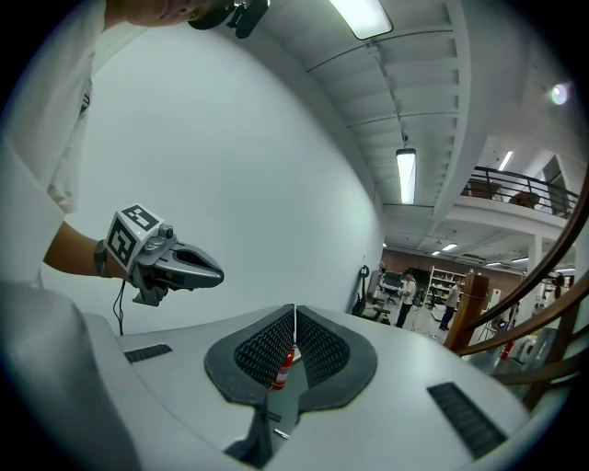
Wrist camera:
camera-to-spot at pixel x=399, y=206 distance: 2.73 metres
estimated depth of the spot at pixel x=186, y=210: 0.44 metres
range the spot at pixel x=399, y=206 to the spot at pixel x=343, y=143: 2.45 metres
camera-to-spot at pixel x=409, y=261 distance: 4.43 metres
